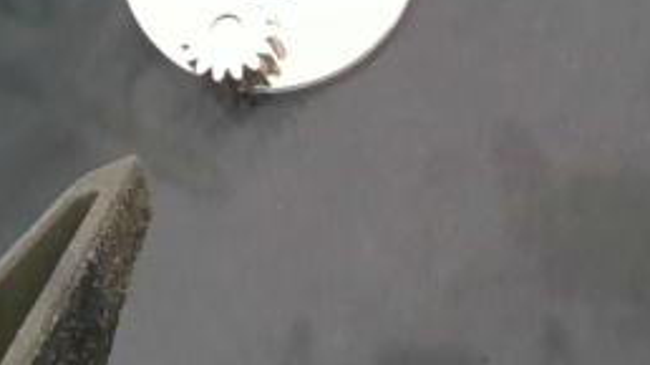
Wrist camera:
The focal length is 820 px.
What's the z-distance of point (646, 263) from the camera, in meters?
Its depth is about 0.331 m.
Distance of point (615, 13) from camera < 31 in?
yep
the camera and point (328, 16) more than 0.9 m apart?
nope
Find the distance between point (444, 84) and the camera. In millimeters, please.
Approximately 358 mm.
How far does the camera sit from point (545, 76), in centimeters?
I'd estimate 35.2 cm.
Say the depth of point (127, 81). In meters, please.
0.380 m.
